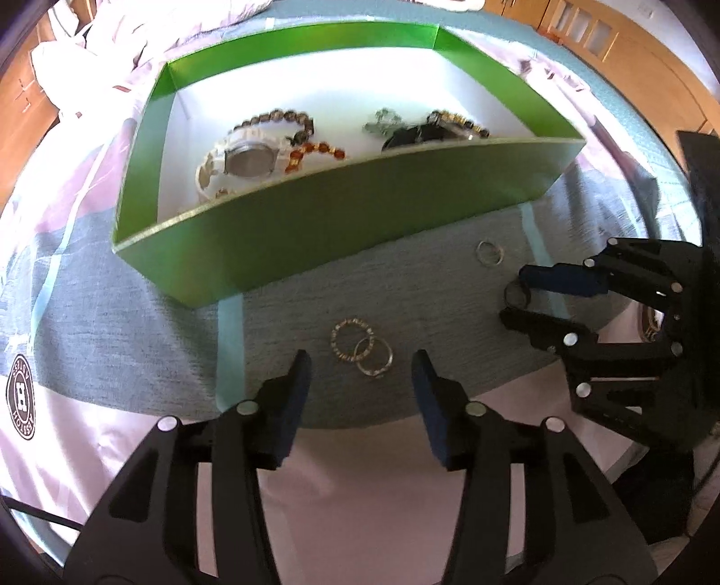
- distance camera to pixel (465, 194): 14 centimetres
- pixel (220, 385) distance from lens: 12 centimetres
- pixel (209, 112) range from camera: 19 centimetres
